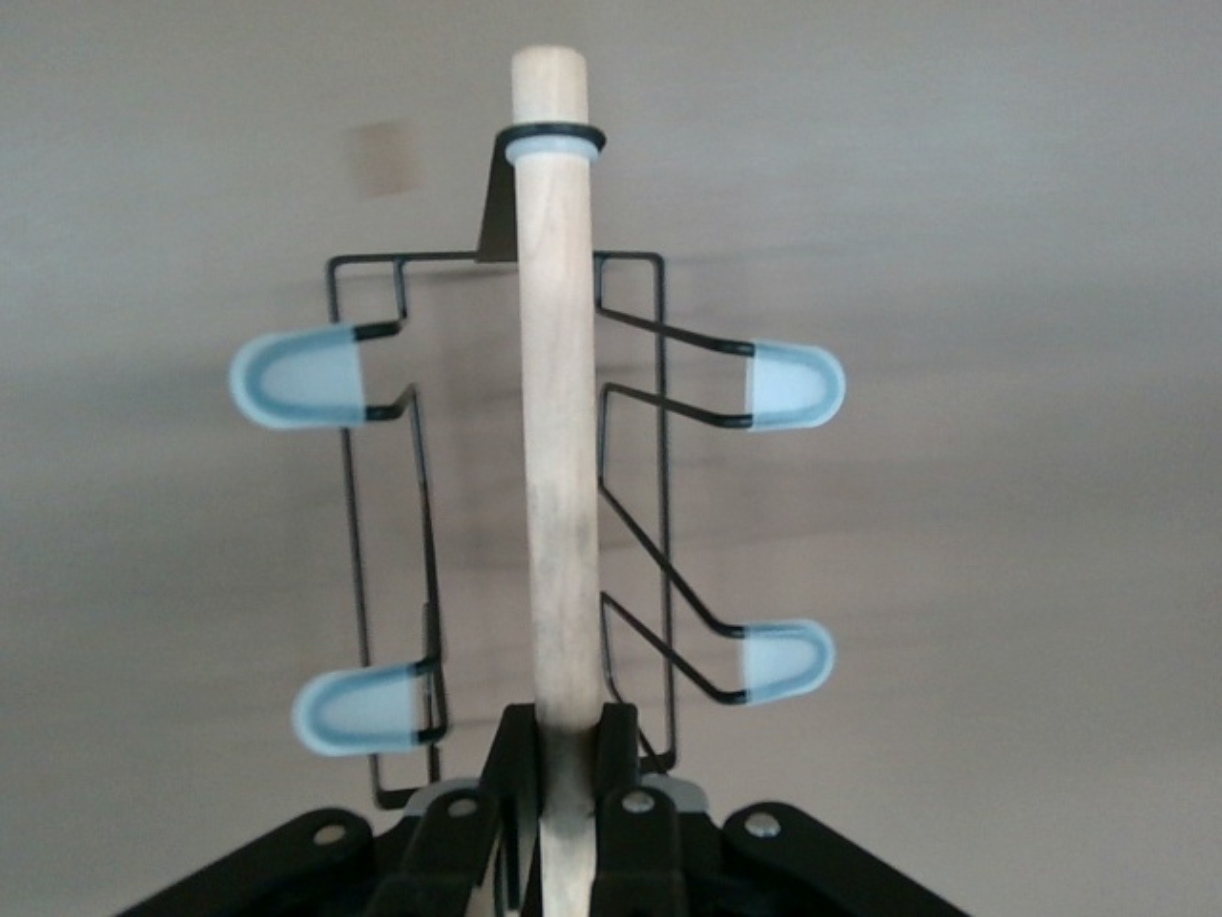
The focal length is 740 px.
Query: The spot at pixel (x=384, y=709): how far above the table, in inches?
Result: Its height is 8.7 inches.
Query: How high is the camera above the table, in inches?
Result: The camera is at 14.4 inches.
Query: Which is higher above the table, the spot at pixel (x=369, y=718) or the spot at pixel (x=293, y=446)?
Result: The spot at pixel (x=369, y=718) is higher.
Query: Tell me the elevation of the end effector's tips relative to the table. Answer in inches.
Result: The tips are 8.8 inches up.
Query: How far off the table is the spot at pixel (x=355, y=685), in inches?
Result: It's 8.7 inches up.
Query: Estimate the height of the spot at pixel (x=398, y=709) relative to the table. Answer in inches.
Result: It's 8.6 inches up.
